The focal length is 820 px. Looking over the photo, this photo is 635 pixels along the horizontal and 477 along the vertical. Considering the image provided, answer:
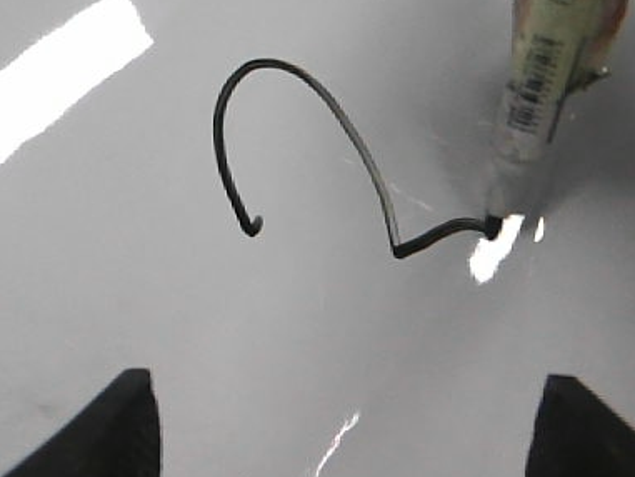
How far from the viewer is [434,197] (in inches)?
8.70

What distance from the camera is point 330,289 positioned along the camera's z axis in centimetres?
20.1

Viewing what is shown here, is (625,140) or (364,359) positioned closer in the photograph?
(364,359)

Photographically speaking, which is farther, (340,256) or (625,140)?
(625,140)

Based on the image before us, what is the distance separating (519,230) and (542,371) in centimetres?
3.9

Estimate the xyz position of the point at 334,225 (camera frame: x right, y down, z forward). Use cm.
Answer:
(0.4, -0.3, 20.8)

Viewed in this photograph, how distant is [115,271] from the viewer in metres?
0.188

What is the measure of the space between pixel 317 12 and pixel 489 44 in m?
0.055

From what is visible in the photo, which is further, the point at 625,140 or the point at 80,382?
the point at 625,140

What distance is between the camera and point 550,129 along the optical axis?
230mm

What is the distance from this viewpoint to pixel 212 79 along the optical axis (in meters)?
0.212

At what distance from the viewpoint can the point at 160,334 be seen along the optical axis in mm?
185

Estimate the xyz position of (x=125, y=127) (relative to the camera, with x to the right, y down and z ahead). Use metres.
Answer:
(-0.046, -0.027, 0.200)

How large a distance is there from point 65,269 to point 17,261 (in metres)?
0.010

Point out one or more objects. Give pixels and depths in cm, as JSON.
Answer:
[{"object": "stroke", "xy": [337, 110], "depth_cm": 21.9}]

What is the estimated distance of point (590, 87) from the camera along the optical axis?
0.838 ft

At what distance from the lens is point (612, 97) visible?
0.257 m

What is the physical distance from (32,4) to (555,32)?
13.2cm
